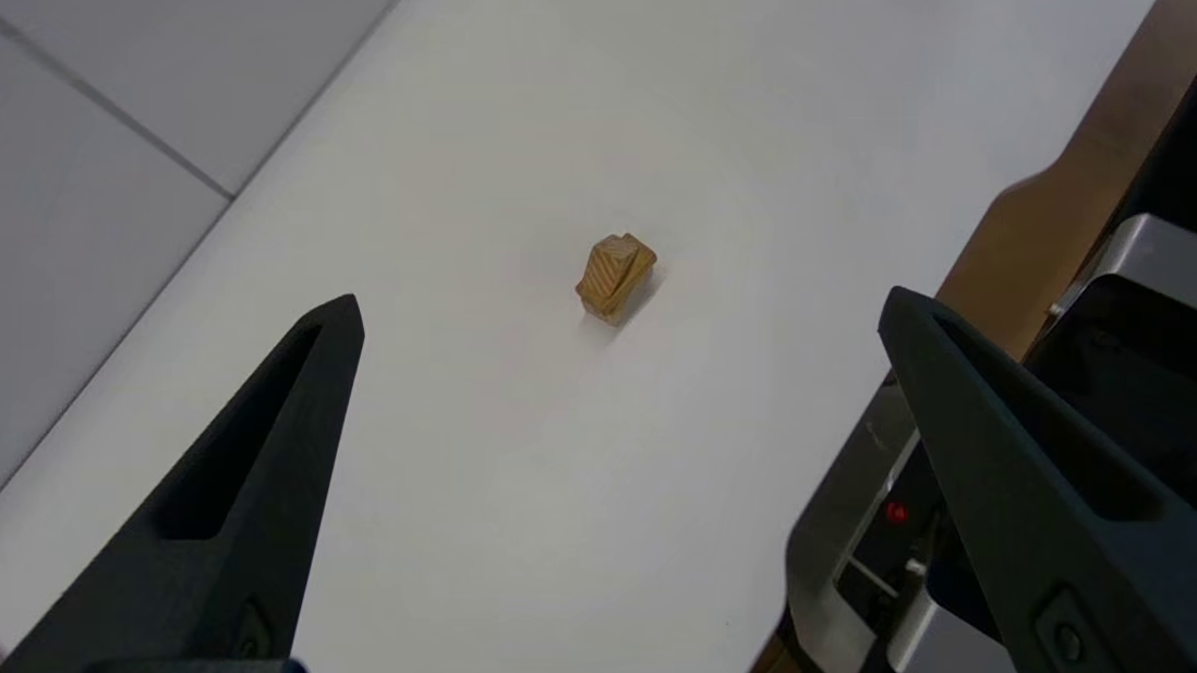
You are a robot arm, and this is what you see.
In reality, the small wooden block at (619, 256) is 4.1 centimeters wide.
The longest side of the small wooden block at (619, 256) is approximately 6.6 centimeters.
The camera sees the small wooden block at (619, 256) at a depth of 52.1 centimeters.
